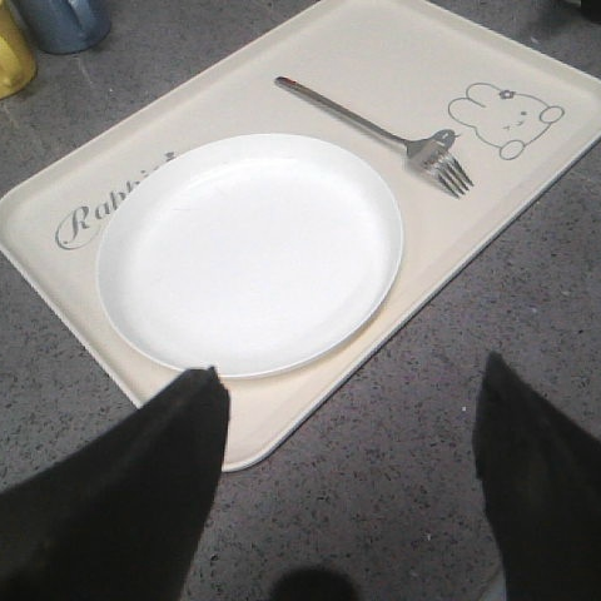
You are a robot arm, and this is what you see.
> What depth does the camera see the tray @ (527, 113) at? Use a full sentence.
Seen from the camera, the tray @ (527, 113) lies at a depth of 0.445 metres.
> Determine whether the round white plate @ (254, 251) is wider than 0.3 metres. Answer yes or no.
No.
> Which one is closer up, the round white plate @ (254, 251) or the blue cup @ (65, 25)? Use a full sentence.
Of the round white plate @ (254, 251) and the blue cup @ (65, 25), the camera is closer to the round white plate.
